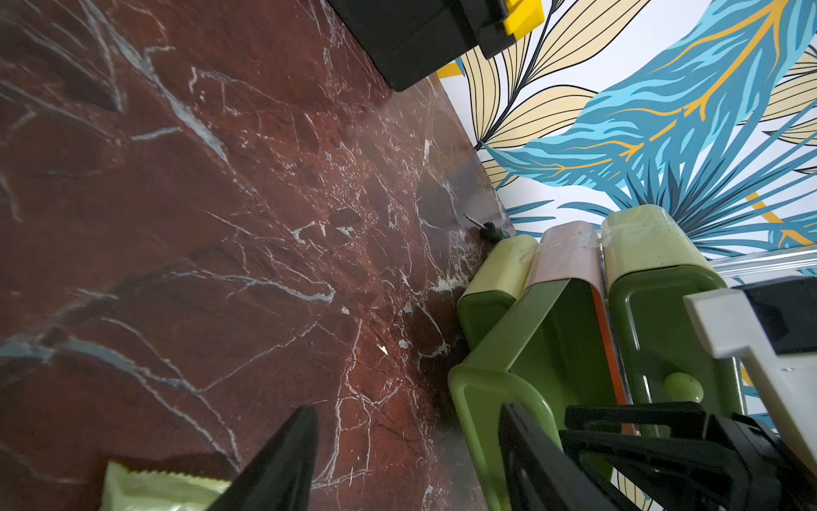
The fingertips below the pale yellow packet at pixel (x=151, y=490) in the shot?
No.

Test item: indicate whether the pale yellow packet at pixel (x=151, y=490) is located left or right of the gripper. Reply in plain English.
Relative to the end effector, the pale yellow packet at pixel (x=151, y=490) falls on the left.

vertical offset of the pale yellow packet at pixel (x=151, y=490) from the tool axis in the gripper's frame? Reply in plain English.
On the wrist cam picture, the pale yellow packet at pixel (x=151, y=490) is away from where the fingers aim, vertically, by 2.7 cm down.

